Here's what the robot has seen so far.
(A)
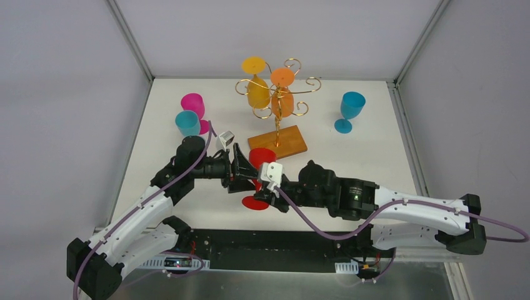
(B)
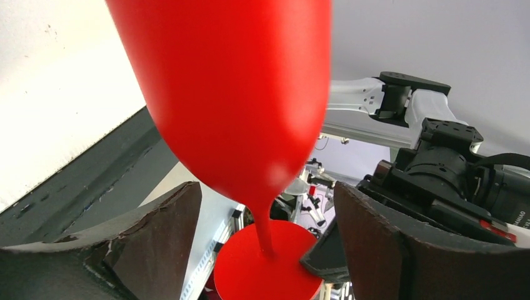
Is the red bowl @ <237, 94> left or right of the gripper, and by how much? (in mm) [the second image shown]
left 9
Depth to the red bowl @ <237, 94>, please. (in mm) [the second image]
90
